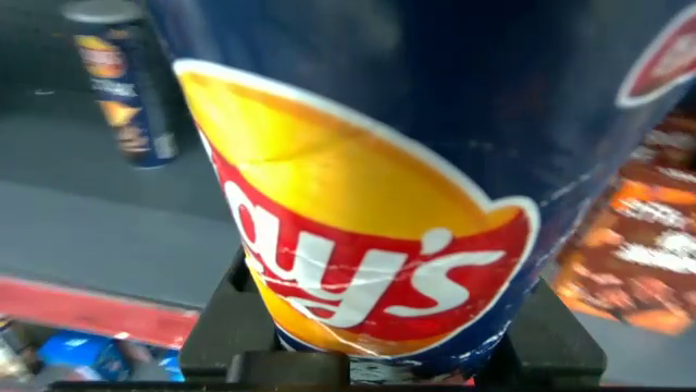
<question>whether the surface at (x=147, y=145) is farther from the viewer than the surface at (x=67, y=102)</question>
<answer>no</answer>
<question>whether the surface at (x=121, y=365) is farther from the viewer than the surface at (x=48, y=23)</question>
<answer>yes</answer>
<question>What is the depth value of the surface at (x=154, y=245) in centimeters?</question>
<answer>38.6 centimetres</answer>
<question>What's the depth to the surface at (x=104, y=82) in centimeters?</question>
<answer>41.5 centimetres</answer>
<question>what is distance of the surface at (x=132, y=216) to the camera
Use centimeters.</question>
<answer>41.2 centimetres</answer>
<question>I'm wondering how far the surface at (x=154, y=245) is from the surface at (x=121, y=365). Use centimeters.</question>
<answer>38.5 centimetres</answer>
